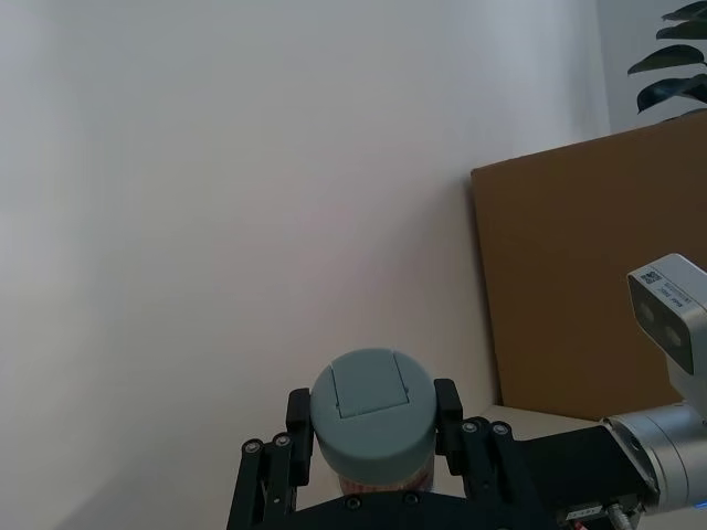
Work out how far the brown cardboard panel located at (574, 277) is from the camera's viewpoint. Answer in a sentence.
That's 79.0 centimetres.
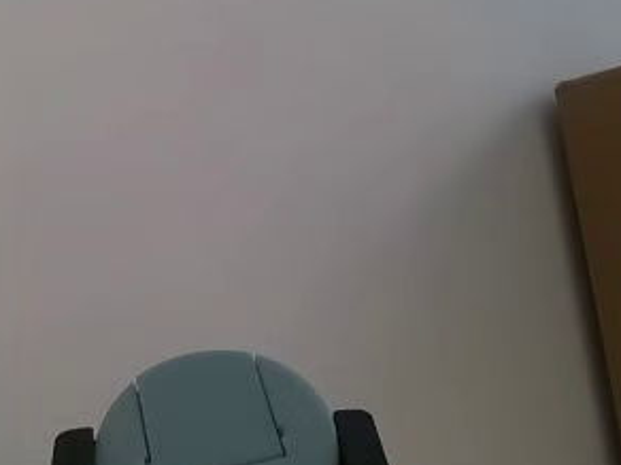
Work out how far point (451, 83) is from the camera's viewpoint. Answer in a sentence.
That's 85.1 centimetres.
